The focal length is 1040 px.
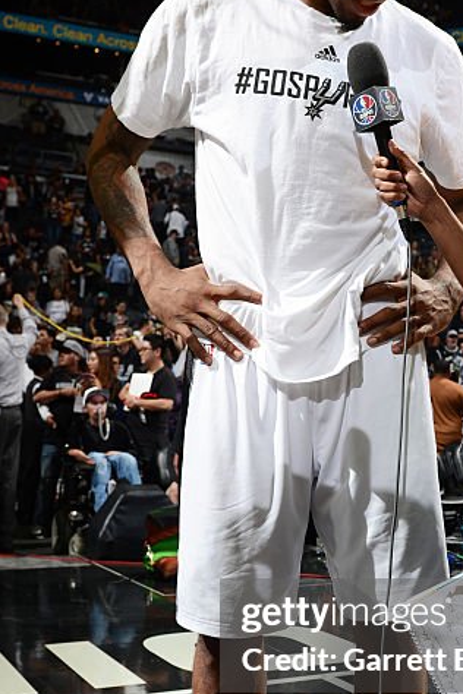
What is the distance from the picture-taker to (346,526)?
1894 millimetres

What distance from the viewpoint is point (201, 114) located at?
6.67 ft

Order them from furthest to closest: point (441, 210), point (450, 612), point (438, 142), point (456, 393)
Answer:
point (456, 393)
point (438, 142)
point (441, 210)
point (450, 612)

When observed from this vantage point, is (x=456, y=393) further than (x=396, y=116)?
Yes

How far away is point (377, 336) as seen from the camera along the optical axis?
6.22ft

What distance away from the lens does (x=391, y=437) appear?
6.21ft

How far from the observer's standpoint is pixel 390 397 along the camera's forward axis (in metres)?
1.90

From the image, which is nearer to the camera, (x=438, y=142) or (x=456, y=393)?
(x=438, y=142)

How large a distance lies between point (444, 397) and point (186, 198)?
15.0 meters

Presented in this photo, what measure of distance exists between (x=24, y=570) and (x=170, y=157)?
17.9 meters

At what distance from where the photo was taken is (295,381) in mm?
1867

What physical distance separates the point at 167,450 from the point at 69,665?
3.48 metres

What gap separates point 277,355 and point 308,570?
4741 mm

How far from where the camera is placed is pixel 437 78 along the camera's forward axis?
2051mm

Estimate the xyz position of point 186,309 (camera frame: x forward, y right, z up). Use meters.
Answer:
(1.94, -0.08, 0.07)

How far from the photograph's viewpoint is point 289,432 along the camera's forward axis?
74.0 inches

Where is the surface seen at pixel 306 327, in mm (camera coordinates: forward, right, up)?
(1876, 137, 35)

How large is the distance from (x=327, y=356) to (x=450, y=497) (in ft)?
18.0

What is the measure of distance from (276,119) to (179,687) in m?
2.46

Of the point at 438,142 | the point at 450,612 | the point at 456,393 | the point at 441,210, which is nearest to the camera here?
the point at 450,612

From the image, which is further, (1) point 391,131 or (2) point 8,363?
(2) point 8,363

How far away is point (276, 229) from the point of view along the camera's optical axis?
75.6 inches

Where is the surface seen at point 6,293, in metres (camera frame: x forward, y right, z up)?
(13.13, -2.74, 0.65)
